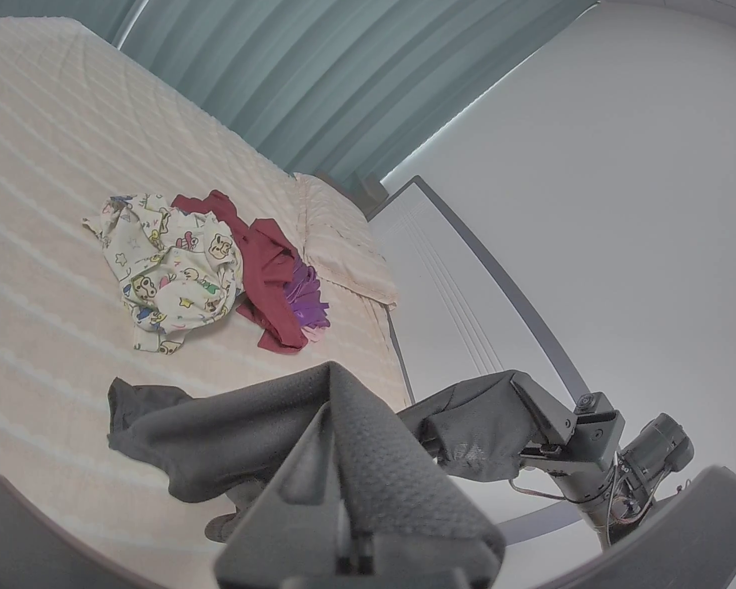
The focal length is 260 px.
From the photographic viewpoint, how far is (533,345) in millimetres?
604

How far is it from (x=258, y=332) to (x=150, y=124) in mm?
738

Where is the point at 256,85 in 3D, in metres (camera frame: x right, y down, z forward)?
(-0.586, -1.109, 1.048)

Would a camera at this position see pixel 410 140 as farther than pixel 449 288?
Yes

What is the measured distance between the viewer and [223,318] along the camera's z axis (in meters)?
0.462

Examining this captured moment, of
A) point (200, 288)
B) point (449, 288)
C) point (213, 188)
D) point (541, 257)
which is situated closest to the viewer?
point (200, 288)

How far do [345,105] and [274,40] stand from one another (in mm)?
539

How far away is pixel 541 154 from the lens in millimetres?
830

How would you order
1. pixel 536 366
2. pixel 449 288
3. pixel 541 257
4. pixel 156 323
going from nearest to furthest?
1. pixel 156 323
2. pixel 536 366
3. pixel 541 257
4. pixel 449 288

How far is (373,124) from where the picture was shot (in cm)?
137.4

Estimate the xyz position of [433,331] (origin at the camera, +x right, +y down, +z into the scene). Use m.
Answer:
(0.212, 0.122, 0.833)

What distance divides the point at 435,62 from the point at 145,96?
1.471 m

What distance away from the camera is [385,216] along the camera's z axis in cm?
133.8

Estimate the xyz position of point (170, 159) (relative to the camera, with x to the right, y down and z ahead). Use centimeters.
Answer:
(-55.3, -37.1, 54.8)

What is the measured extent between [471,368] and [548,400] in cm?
55.4

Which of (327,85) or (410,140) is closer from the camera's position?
(327,85)

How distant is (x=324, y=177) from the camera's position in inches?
60.50

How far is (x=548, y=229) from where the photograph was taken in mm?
710

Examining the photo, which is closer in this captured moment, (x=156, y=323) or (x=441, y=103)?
(x=156, y=323)

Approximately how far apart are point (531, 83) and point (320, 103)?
1.193m

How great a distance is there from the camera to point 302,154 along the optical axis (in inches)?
56.41

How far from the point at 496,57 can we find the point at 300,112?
1269mm

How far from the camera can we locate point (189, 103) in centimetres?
78.5
